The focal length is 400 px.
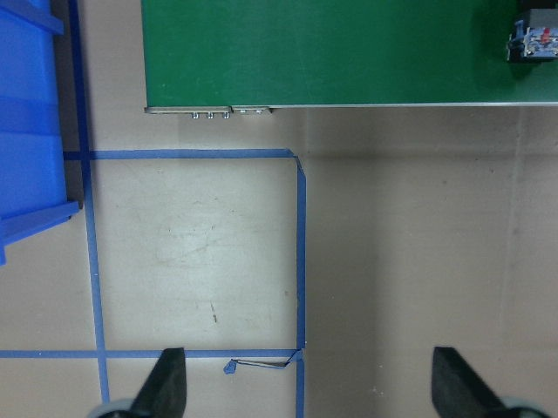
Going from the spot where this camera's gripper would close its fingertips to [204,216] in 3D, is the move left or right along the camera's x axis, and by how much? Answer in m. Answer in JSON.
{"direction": "left", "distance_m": 0.100}

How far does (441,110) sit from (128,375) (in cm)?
48.1

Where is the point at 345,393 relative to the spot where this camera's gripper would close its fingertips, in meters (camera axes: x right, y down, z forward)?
(0.067, 0.168, 0.338)

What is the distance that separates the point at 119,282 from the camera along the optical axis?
1.554 ft

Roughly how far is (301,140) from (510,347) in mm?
356

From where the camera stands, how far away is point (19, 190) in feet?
1.21

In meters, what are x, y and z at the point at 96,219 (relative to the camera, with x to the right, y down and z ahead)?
(-0.211, 0.009, 0.461)

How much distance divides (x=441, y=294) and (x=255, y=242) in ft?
0.75

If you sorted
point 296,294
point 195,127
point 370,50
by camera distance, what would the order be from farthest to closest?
point 296,294 > point 195,127 > point 370,50

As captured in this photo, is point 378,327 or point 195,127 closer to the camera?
point 195,127

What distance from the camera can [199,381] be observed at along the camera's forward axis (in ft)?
1.62

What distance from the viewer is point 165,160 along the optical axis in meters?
0.45

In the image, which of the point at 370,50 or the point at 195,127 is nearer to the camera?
the point at 370,50

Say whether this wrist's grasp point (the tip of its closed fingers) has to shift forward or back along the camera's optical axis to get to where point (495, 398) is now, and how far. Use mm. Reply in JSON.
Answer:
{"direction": "back", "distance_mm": 48}

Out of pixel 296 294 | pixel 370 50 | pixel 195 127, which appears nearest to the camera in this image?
pixel 370 50

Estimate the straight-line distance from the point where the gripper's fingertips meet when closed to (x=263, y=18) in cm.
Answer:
30.4

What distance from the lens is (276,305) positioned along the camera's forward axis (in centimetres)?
47.9

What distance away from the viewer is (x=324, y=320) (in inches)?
18.98

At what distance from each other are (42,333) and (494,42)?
0.58 meters

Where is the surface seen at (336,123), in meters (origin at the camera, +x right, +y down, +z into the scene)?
(0.060, -0.096, 0.444)

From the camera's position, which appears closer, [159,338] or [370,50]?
[370,50]

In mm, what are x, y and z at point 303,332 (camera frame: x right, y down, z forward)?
(27, 146, 484)

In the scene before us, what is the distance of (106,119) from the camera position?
0.44 meters

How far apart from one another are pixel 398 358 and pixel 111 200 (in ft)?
1.27

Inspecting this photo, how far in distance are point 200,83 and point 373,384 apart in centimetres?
40.0

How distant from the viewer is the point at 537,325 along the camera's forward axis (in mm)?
485

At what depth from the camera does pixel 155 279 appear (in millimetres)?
473
